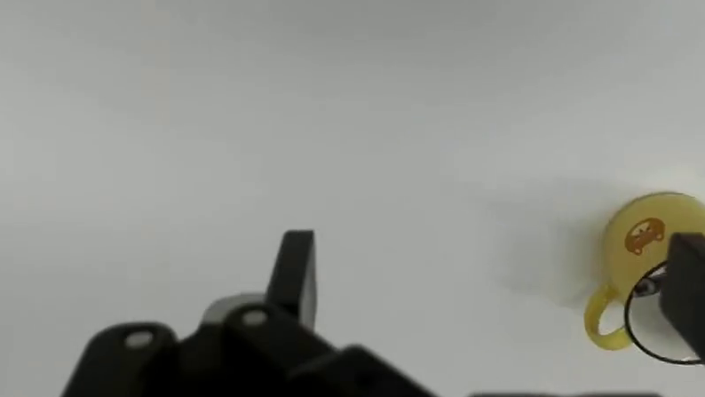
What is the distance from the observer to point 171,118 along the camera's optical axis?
19.15 inches

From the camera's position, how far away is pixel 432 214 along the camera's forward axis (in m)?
0.505

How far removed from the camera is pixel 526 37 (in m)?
0.430

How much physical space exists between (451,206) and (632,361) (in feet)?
0.731

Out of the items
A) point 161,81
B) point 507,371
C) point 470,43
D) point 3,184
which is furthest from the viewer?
point 507,371

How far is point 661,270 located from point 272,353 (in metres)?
0.385

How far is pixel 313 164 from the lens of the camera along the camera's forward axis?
1.618 feet

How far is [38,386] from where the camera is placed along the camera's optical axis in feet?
2.134

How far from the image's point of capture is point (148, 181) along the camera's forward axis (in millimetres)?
516

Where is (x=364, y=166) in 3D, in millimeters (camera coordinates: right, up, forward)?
(9, 24, 490)

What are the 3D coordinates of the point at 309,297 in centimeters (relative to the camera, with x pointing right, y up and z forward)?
(-0.9, -2.1, 13.9)

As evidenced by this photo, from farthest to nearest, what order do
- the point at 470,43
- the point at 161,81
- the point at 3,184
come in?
the point at 3,184 → the point at 161,81 → the point at 470,43

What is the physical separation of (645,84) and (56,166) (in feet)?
1.454

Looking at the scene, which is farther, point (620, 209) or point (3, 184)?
point (3, 184)

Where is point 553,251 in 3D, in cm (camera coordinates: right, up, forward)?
(15.9, -4.2, 51.3)

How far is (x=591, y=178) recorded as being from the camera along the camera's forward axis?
477 millimetres

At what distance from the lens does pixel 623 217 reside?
479 mm

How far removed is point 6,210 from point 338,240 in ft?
0.903

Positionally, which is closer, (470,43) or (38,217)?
(470,43)

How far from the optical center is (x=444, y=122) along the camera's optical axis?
46.5cm

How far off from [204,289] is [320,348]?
0.480 m

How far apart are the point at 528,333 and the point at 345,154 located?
0.227 m

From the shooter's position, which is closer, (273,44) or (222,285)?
(273,44)
